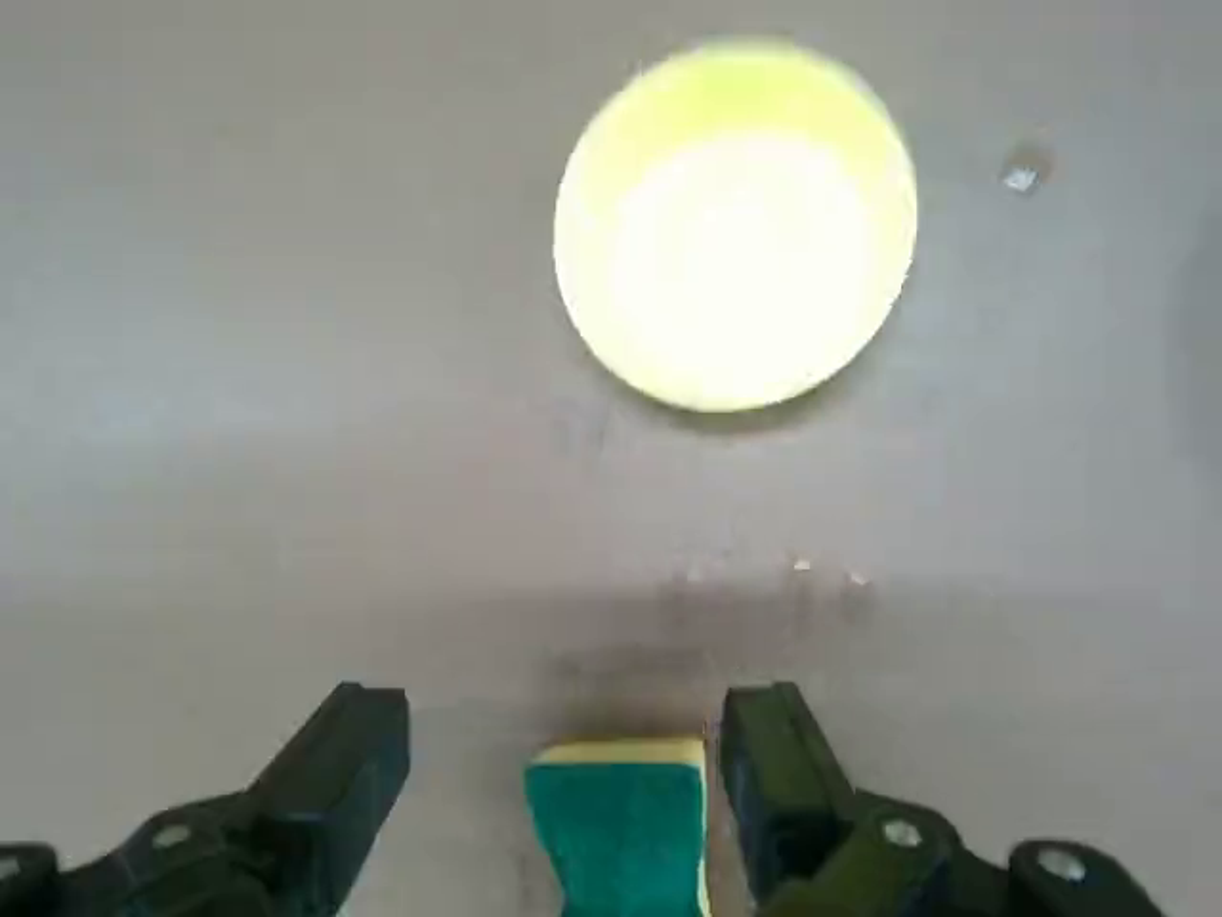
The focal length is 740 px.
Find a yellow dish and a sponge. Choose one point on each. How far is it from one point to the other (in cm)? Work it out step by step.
Yellow dish: at (737, 228), depth: about 28.3 cm
Sponge: at (619, 826), depth: about 25.9 cm
Offset across the image: about 22.3 cm
Depth offset = 28.3 - 25.9 = 2.4 cm
Distance = sqrt(offset across the image^2 + depth offset^2) = sqrt(22.3^2 + 2.4^2) = 22.4 cm
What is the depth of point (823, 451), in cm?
28.2
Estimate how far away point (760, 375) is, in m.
0.274
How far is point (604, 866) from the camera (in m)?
0.263
